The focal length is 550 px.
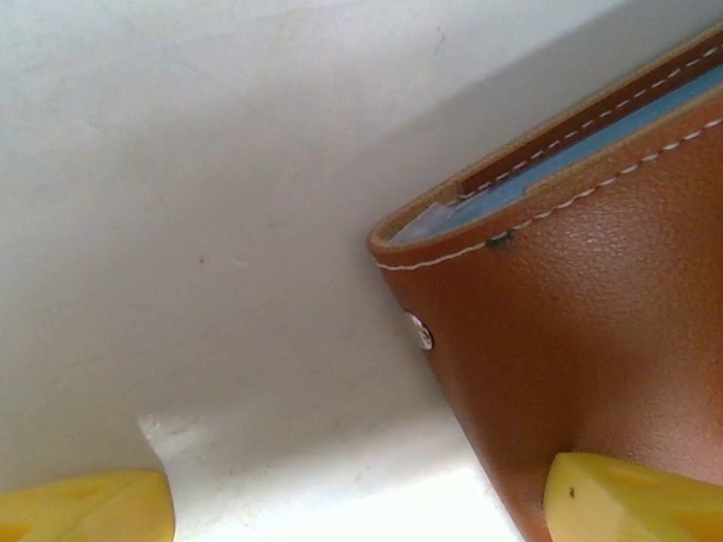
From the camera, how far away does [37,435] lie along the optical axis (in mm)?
78

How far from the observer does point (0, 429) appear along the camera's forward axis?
3.02 inches

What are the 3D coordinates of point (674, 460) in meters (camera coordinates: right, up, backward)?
(0.053, -0.032, -0.094)

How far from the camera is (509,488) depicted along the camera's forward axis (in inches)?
3.75

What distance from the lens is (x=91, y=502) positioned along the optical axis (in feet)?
0.236

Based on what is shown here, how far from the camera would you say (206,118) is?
0.229 ft

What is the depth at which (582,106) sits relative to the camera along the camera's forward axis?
81mm

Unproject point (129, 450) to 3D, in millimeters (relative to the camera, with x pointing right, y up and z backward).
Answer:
(-36, -28, -83)

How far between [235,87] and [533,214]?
0.137ft

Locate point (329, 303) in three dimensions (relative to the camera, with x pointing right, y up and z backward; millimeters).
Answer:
(-5, -5, -83)

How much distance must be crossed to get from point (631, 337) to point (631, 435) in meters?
0.019

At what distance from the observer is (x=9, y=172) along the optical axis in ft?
0.217

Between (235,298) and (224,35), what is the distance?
35 mm

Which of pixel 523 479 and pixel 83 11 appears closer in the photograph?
pixel 83 11

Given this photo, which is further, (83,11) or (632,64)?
(632,64)

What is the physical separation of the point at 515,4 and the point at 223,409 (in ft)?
0.238

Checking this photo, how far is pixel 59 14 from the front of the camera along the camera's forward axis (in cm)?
6.2

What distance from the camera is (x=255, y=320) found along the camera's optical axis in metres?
0.081

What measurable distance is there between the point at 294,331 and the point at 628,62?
64 mm

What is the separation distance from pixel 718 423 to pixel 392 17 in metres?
0.083

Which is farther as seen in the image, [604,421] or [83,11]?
[604,421]
